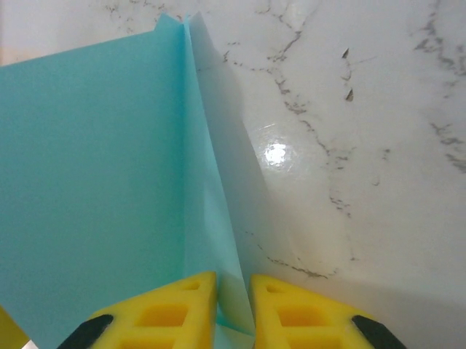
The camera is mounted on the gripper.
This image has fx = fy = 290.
In the plane perpendicular to the gripper's axis, the tool must move to align with the paper near x=95, y=167 by 43 mm left and 37 mm up.
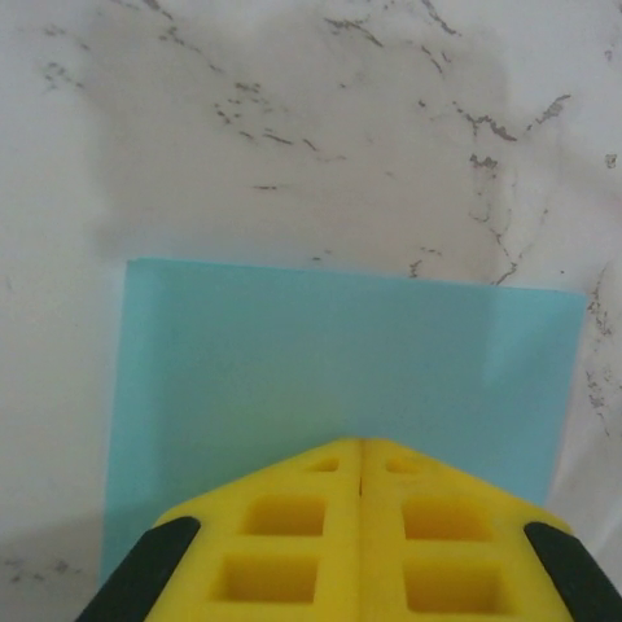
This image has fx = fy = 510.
In the plane perpendicular to the gripper's axis, the tool must move to align with the flat rectangle near x=345, y=363 by 3 mm left and 22 mm up.
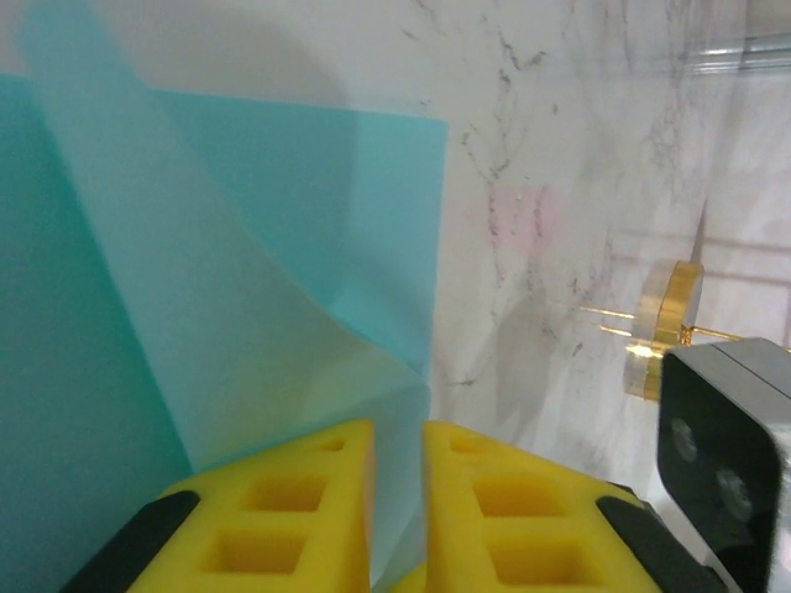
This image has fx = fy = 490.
In the plane perpendicular to the gripper's axis, the tool must move to align with the paper near x=249, y=247 by 23 mm left and 43 mm up.
